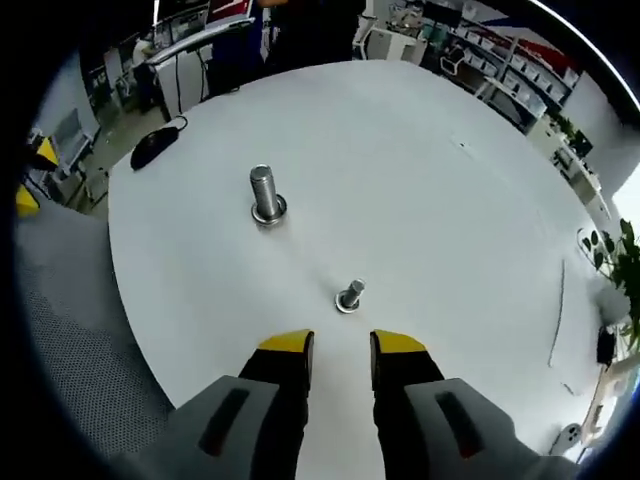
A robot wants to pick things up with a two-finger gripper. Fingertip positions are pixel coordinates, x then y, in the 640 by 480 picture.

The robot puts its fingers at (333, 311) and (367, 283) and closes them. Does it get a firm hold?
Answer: Yes

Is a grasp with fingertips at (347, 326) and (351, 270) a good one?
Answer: Yes

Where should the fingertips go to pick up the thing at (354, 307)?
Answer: [[335, 309], [365, 285]]

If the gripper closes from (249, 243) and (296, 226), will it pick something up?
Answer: No

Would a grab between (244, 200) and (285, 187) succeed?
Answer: Yes

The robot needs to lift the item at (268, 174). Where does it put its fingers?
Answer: [[244, 202], [286, 189]]

